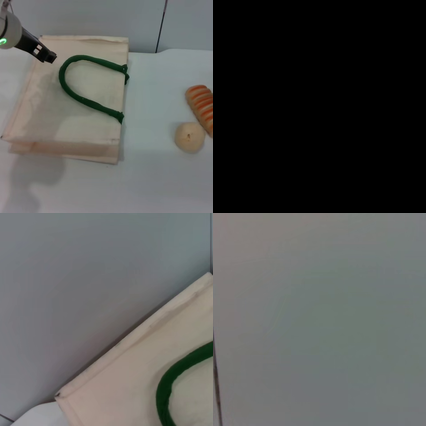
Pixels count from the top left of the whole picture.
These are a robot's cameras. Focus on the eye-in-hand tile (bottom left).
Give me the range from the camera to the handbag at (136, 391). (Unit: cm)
31.6 cm.
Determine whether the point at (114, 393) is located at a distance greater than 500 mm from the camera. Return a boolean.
False
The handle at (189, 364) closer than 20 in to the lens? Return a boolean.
True
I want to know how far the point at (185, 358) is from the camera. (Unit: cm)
30.3 cm.
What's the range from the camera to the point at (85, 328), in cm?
36.6 cm.
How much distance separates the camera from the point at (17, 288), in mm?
267 mm.
